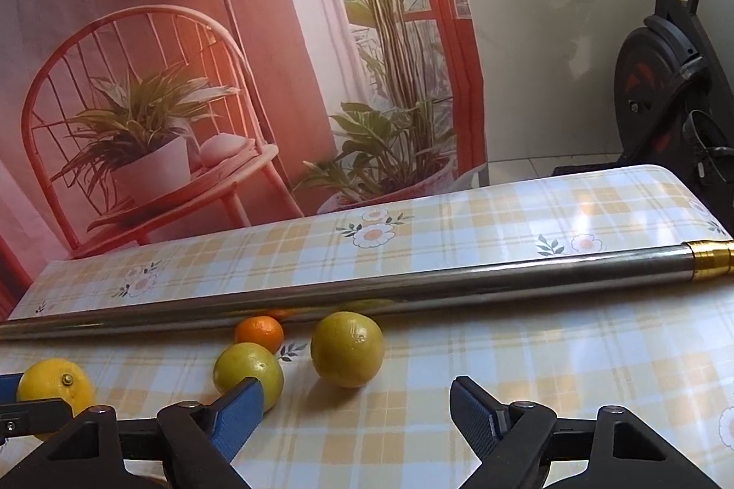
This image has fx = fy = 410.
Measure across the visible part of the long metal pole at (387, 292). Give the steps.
Real size ≈ 2.6 cm
Edges: (385, 275), (390, 314)
Size in pixels = √((390 - 385)² + (314 - 275)²) = 39 px
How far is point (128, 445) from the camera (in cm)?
7.5
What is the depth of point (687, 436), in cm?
16.5
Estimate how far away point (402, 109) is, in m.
0.771
